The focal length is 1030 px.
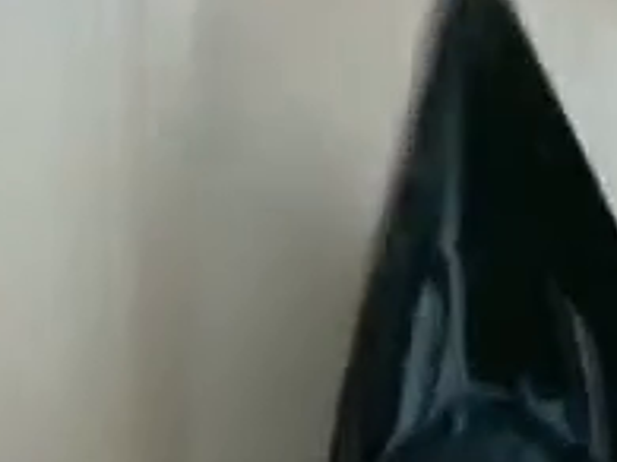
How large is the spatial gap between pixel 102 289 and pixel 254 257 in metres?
0.018

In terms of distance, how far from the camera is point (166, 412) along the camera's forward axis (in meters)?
0.113

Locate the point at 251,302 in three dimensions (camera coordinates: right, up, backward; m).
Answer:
(-0.006, -0.008, -0.118)

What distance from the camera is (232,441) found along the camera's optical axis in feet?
0.374

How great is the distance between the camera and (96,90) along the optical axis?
0.387 ft

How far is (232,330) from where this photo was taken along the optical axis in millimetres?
117

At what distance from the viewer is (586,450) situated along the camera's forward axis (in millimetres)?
110

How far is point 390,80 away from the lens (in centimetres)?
13.1

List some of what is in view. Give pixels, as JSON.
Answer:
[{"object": "teardrop plate", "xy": [504, 393]}]

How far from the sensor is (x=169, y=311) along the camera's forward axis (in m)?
0.115

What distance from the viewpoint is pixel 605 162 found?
0.456ft

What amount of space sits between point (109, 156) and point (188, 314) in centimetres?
1.9

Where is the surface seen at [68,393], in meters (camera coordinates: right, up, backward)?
(-0.025, -0.017, -0.110)
